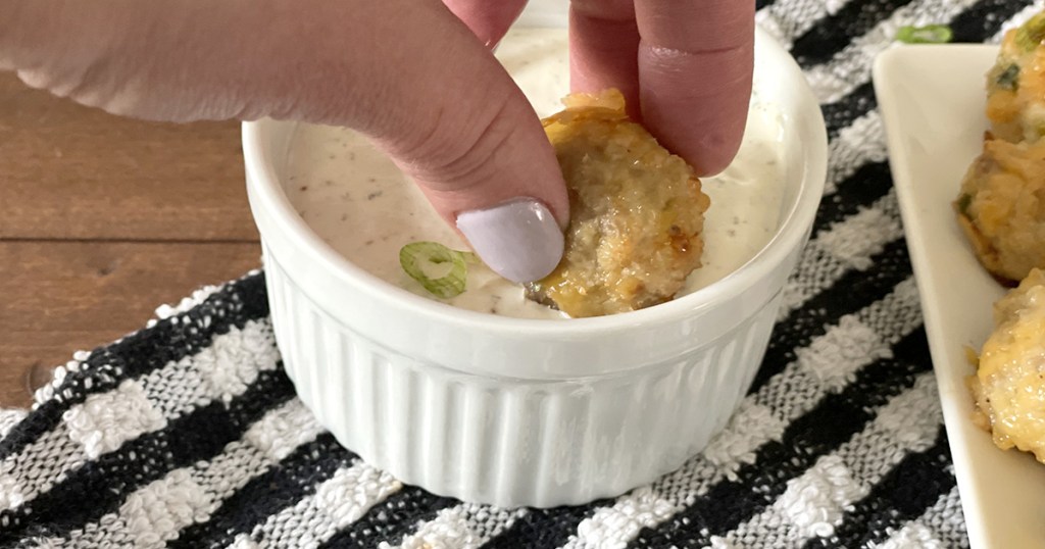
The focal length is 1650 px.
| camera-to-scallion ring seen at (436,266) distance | 25.2 centimetres. |
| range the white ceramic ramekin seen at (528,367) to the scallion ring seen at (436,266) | 2.2 centimetres. |
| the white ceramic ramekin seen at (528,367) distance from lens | 24.3 centimetres. |
